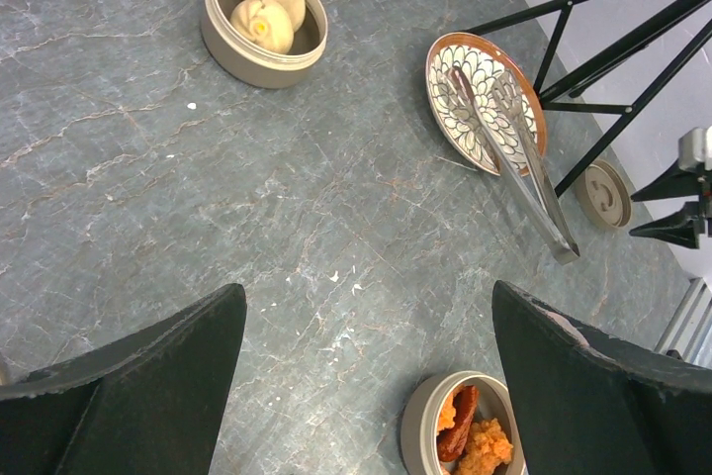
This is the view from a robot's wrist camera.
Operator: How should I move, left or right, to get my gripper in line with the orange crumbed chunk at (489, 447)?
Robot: right
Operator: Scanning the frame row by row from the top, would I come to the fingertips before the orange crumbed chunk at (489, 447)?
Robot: yes
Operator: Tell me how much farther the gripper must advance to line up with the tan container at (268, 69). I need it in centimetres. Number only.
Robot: 28.9
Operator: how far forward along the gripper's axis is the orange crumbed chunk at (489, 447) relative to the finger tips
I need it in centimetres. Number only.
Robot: 2.1
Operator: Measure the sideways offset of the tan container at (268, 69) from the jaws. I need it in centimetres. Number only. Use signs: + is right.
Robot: -9.2
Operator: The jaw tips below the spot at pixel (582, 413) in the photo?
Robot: no
